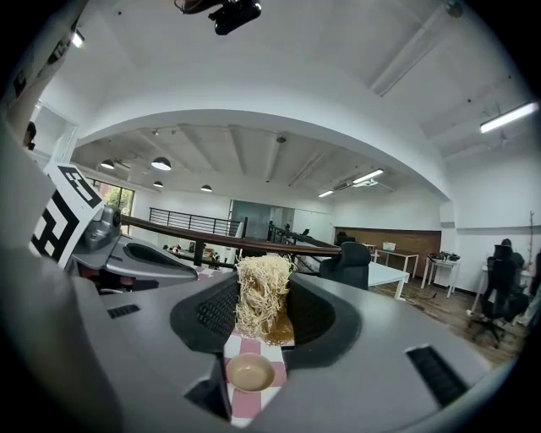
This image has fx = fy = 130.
> Which of the point at column 189, row 113 and the point at column 357, row 148 is at the front, depth-wise?
The point at column 189, row 113
> Is it the case that the point at column 296, row 132 is closer to the camera than the point at column 246, row 179?
Yes
> How much further from the lens than the point at column 329, row 145 is the point at column 370, row 205?
4.1 ft
> Estimate depth: the point at column 315, row 154.
11.8 ft
> How far is it from the point at column 189, row 113 over to the point at column 296, row 132?
3.8 ft
> Estimate the real-world distance between the point at column 357, row 148 and the point at column 315, row 154.
8.6 ft
